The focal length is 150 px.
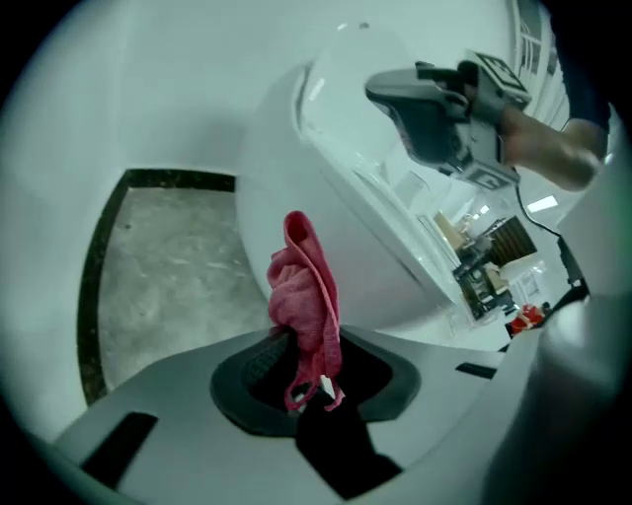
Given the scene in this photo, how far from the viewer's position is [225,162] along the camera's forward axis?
1.677ft

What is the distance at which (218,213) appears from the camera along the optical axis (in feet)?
1.728

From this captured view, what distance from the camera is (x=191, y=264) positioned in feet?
1.230

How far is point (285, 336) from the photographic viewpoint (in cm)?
7.9

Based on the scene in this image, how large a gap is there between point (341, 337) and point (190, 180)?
2.485 ft

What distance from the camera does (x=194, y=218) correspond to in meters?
0.455

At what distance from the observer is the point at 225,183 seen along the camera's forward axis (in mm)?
583

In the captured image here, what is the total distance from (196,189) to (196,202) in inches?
3.46

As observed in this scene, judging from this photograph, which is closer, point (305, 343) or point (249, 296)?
point (305, 343)

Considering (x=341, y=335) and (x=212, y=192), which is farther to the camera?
(x=212, y=192)

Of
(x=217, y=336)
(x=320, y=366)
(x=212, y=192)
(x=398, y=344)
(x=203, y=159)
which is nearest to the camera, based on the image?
(x=398, y=344)

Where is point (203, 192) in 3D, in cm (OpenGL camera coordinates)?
(-47.4, 26.7, -54.0)

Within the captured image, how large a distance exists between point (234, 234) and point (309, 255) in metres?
0.513

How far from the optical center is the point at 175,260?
0.352m

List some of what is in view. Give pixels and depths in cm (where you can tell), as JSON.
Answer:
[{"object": "curved toilet wall", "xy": [346, 247]}, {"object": "cloth", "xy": [303, 301], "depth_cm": 8.8}]

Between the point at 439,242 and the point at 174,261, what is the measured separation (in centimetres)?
130.1

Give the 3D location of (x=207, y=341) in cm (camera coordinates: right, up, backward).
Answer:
(-26.1, -22.0, -29.5)

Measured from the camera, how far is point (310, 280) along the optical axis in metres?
0.093
